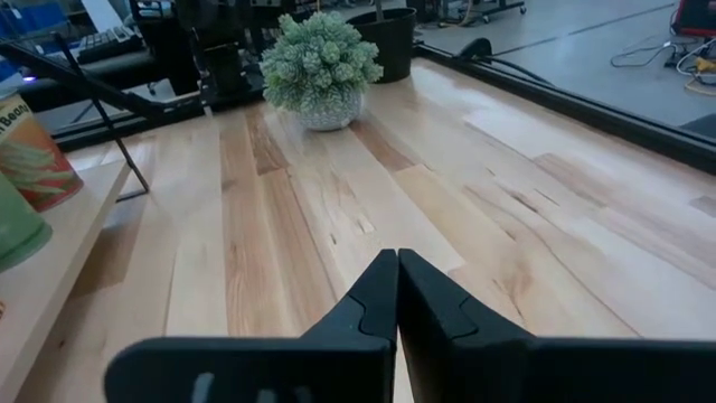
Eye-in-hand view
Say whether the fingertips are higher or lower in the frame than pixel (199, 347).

Higher

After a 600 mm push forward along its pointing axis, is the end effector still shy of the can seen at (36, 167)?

Nope

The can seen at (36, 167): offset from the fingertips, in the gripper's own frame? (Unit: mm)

306 mm to the left, then 29 mm down, then 223 mm forward

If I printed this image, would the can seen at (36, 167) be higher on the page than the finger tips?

Yep

